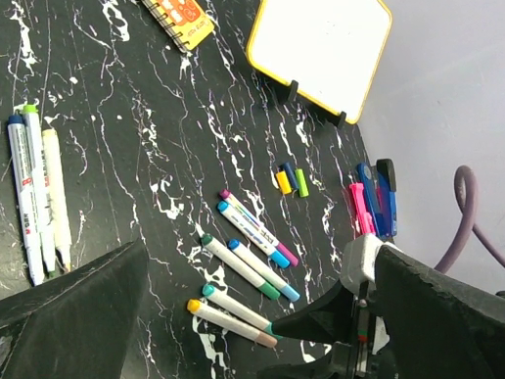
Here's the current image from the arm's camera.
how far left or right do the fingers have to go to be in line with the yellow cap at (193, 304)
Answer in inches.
The lateral shift required before the jaws line up with the yellow cap at (193, 304) is 2.5 inches to the left.

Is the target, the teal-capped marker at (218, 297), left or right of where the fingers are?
The teal-capped marker at (218, 297) lies to the gripper's left.

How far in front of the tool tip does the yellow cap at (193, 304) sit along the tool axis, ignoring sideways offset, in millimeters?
The yellow cap at (193, 304) lies ahead of the gripper tips, along the gripper axis, by 77 millimeters.

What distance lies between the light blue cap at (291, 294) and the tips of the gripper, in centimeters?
The distance separating the light blue cap at (291, 294) from the fingertips is 33.6 centimeters.

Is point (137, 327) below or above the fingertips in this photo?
In the photo, point (137, 327) is below the fingertips.

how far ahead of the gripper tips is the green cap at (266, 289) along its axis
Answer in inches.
The remaining forward travel before the fingers are even with the green cap at (266, 289) is 5.0 inches.

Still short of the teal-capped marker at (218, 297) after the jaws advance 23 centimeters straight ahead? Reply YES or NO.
NO

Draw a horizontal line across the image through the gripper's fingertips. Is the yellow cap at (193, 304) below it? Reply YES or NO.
YES.

